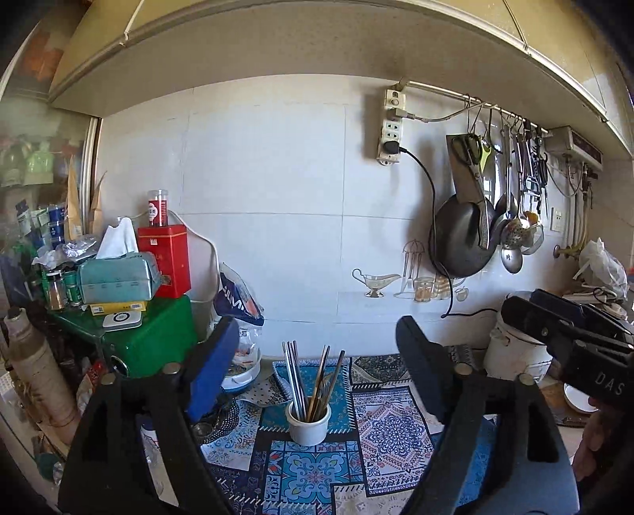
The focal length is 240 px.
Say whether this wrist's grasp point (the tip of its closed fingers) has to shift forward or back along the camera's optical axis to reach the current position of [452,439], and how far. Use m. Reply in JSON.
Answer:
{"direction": "back", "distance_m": 0.081}

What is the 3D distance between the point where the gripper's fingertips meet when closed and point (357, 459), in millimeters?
465

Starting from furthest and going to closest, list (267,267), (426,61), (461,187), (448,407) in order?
(267,267)
(461,187)
(426,61)
(448,407)

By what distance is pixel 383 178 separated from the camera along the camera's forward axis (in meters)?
0.571

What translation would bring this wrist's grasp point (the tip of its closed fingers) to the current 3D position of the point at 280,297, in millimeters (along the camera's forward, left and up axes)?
(511, 98, -79)

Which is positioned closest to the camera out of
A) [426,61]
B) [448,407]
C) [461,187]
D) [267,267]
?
[448,407]

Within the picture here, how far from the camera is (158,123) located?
1.772ft

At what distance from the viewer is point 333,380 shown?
17.36 inches

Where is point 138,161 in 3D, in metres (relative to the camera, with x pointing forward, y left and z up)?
(0.562, 0.557, 0.292)

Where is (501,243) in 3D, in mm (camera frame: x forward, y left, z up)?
(538, -514, 33)

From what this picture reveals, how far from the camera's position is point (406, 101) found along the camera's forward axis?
0.515 metres

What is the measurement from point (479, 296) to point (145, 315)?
0.919 m

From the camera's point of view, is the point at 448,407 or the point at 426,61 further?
the point at 426,61

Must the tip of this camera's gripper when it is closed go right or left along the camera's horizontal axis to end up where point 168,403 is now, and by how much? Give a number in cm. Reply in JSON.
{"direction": "left", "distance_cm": 5.0}

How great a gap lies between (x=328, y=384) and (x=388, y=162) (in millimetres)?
529

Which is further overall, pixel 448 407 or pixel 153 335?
pixel 153 335

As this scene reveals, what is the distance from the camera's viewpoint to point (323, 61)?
442mm

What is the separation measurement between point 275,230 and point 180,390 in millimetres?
551

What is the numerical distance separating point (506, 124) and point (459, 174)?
0.877 ft

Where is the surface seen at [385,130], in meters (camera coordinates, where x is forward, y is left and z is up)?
(0.512, -0.163, 0.296)

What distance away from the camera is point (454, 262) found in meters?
0.544

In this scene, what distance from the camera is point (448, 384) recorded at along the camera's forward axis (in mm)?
71

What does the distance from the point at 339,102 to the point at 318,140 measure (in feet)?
0.397

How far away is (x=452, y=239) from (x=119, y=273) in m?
0.779

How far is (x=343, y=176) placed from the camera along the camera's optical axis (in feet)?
1.880

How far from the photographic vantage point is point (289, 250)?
0.614m
